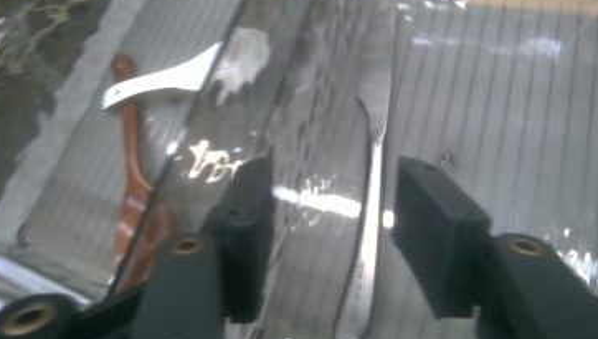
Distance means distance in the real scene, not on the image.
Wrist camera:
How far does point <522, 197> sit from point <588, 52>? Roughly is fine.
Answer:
Roughly 96 mm
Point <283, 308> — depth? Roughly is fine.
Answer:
Roughly 193 mm
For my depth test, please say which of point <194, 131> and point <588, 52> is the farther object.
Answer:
Point <588, 52>
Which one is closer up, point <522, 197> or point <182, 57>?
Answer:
Point <522, 197>
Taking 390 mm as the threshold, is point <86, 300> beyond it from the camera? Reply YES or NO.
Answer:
NO
